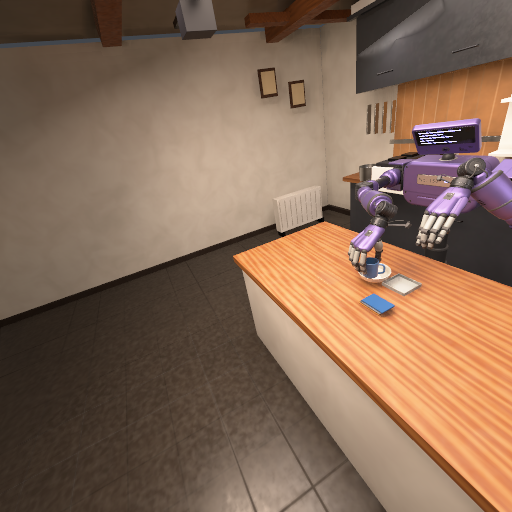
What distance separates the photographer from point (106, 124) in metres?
3.285

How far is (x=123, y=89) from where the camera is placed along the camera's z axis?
323.8 centimetres

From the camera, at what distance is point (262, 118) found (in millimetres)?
4141

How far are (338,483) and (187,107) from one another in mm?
4298

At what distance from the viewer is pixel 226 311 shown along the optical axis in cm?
293.3

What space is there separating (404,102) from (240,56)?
2365mm

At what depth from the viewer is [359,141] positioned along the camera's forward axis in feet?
13.522

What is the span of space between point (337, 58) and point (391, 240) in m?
2.966

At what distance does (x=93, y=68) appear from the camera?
3.046 m

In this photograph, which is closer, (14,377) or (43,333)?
(14,377)

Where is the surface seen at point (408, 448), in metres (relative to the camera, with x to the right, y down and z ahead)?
(0.566, 0.715, 0.940)

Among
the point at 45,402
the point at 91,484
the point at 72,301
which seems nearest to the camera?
the point at 91,484

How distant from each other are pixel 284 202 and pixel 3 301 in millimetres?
4280

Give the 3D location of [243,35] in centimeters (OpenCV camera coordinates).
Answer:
(-17.8, -314.7, 361.3)

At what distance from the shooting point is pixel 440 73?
239.6cm

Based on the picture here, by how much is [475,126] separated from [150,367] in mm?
2995

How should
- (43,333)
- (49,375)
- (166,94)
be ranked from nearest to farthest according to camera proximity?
1. (49,375)
2. (43,333)
3. (166,94)

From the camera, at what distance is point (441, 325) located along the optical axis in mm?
1146

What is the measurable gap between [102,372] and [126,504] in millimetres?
1230

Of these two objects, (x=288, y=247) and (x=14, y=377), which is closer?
(x=288, y=247)

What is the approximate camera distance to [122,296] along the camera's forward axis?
3642 mm

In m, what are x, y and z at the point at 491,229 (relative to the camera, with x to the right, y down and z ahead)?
(2.254, -0.254, 2.423)

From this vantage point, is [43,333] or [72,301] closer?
[43,333]
